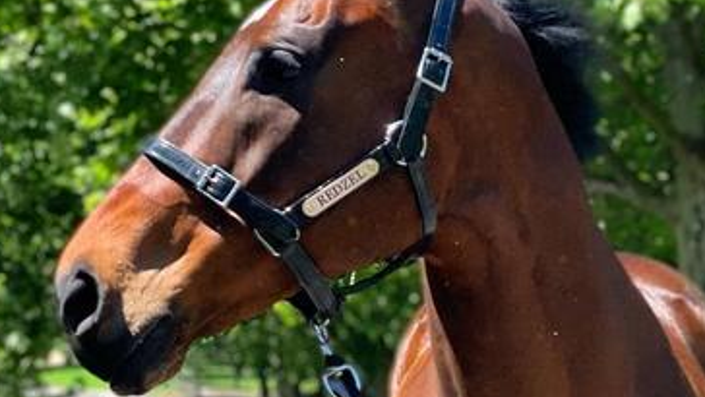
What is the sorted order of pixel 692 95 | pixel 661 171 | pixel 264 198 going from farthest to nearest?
1. pixel 661 171
2. pixel 692 95
3. pixel 264 198

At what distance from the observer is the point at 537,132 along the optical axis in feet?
9.52

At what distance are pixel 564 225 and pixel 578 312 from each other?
0.16 m

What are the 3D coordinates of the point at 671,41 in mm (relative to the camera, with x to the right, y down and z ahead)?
(2433, -1198, 12491)

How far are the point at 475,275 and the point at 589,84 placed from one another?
574 mm

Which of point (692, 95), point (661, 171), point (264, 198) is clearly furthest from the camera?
point (661, 171)

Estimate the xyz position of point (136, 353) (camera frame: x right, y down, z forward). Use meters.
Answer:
(-0.32, 0.23, 2.46)

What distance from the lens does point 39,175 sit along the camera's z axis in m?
14.9

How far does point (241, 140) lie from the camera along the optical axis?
259 cm

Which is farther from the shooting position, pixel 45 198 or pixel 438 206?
pixel 45 198

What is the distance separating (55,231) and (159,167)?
1391cm

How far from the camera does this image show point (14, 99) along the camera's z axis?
13119mm

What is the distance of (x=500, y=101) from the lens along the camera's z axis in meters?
2.83

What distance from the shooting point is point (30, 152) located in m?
14.5

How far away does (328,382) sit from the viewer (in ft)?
9.84

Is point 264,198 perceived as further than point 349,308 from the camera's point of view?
No

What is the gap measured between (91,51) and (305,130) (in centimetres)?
956

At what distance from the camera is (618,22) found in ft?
27.2

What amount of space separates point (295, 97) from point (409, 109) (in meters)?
0.19

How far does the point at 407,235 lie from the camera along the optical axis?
270 centimetres

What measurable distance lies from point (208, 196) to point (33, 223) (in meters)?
13.7

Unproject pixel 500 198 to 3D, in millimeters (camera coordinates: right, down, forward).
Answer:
(254, 0, 2829)
